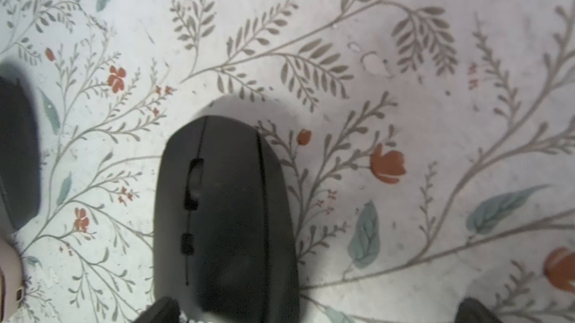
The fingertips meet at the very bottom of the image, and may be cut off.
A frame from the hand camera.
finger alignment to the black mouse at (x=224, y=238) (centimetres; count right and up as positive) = (-3.3, +1.6)
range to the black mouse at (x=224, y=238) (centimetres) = 10.3
